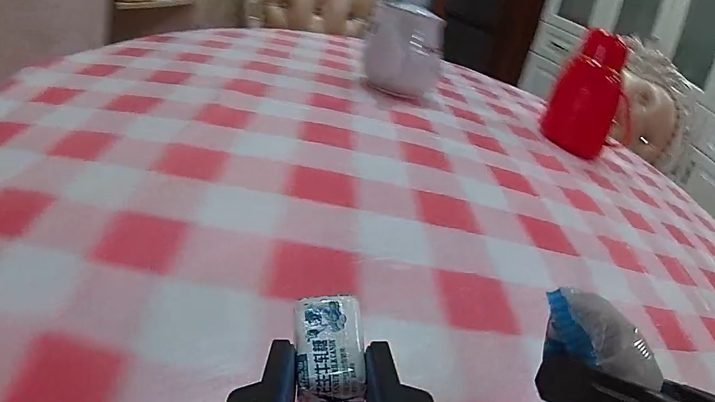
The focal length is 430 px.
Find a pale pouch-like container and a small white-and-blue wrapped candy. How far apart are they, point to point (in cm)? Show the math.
Pale pouch-like container: at (402, 54), depth ≈ 56.0 cm
Small white-and-blue wrapped candy: at (328, 353), depth ≈ 10.6 cm
Gap in the image plane ≈ 32.0 cm
Depth gap = 56.0 - 10.6 = 45.4 cm
Distance = sqrt(gap in the image plane^2 + depth gap^2) = sqrt(32.0^2 + 45.4^2) = 55.5 cm
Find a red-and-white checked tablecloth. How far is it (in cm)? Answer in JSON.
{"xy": [211, 195], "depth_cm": 30.2}
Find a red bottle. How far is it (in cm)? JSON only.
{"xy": [585, 93], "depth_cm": 58.6}
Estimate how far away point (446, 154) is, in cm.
46.8
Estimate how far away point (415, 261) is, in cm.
29.0
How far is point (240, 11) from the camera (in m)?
1.274
